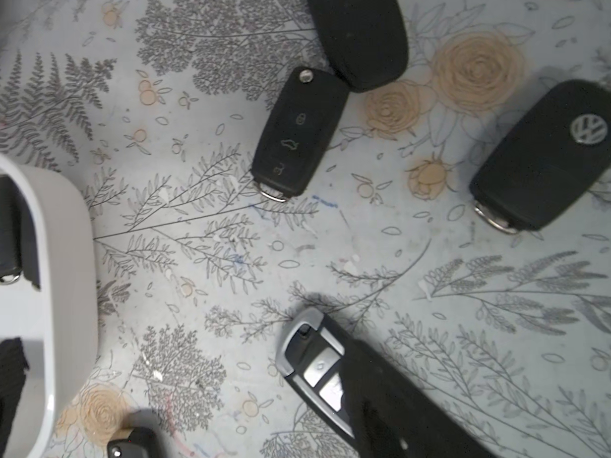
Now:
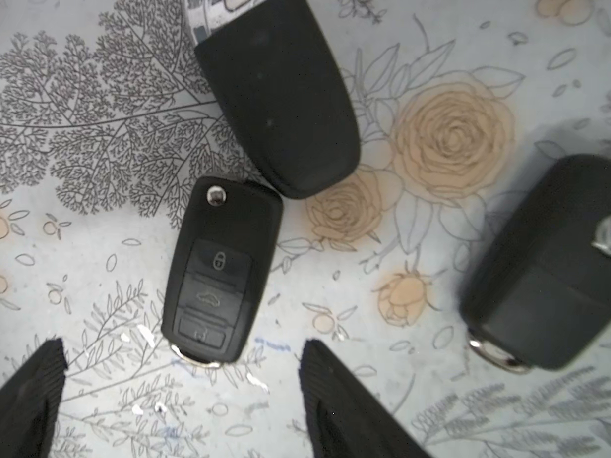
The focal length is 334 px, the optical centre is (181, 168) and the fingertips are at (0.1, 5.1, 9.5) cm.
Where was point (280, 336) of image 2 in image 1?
[332, 196]
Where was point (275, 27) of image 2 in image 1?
out of view
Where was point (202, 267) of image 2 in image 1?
[288, 123]
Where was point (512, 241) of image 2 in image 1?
[512, 135]
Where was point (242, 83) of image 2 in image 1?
[334, 9]
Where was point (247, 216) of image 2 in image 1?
[325, 92]
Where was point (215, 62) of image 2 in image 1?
out of view
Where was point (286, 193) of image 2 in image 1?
[353, 86]
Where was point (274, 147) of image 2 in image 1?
[350, 54]
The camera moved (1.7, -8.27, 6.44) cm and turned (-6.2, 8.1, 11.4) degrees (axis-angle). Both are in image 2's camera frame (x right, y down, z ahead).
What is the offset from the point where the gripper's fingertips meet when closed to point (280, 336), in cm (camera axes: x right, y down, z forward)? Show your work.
Match in image 1: (332, 196)
Lens distortion: small
Without the rotation = (332, 196) rotated by (6.2, -8.1, -11.4) degrees = (278, 135)
Disparity in y = 135 - 336 = -201 px
Pixels from centre = 135 - 168 = -33 px
Depth = (focal length * move down - pixels from centre * move ahead) / disparity = (334 * (-8.27) - (-33) * 6.44) / (-201) = (-2762.18 - (-212.52)) / (-201) = -2549.66 / (-201) = 12.7 cm
Right of the camera ~ 3.8 cm
Down from the camera ~ 5.9 cm
From the fingertips = (right, down, depth) - fingertips = (3.8, 5.9, 12.7) - (0.1, 5.1, 9.5) = (3.7, 0.8, 3.2) cm
If I closed now, would that point be between the fingertips? no
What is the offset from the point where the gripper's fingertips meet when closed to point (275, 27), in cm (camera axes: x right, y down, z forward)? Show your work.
Match in image 1: out of view, so can't triangulate
Depth by eye ~ 10.6 cm
Right of the camera ~ 3.0 cm
Down from the camera ~ -4.2 cm
From the fingertips = (right, down, depth) - fingertips = (3.0, -4.2, 10.6) - (0.1, 5.1, 9.5) = (2.9, -9.3, 1.1) cm
If I closed now, would that point be between the fingertips? no
